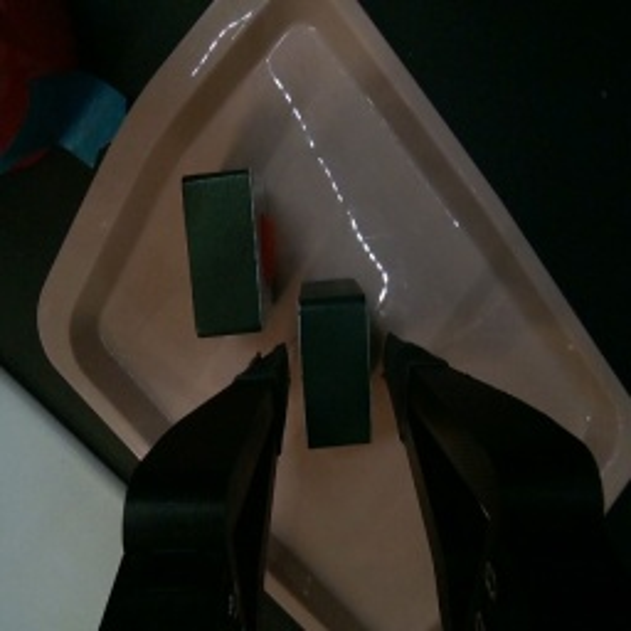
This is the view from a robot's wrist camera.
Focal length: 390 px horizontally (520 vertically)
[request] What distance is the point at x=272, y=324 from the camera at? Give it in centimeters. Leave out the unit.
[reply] 15.8
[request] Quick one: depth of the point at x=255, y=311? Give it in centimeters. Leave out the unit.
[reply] 12.1
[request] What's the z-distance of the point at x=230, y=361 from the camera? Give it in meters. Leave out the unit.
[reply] 0.160
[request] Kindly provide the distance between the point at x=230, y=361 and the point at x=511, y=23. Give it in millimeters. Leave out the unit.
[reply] 149
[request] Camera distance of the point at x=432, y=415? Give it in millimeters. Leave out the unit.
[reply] 100
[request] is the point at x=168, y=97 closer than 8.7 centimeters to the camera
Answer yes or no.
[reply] No.
